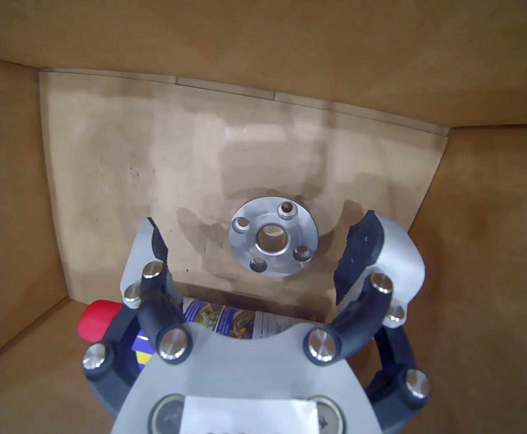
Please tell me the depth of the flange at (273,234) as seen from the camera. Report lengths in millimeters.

129 millimeters

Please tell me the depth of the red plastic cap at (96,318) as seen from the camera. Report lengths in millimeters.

139 millimeters

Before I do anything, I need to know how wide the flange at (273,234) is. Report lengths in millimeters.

54 millimeters

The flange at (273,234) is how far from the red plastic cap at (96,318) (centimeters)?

14.6 centimeters

